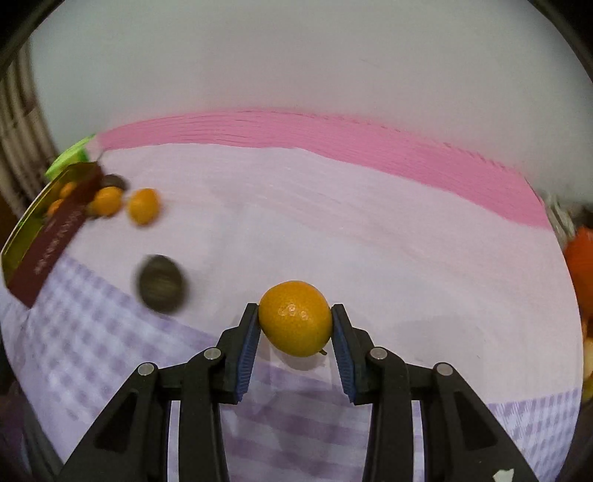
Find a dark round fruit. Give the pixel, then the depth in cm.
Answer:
(161, 283), 14 cm
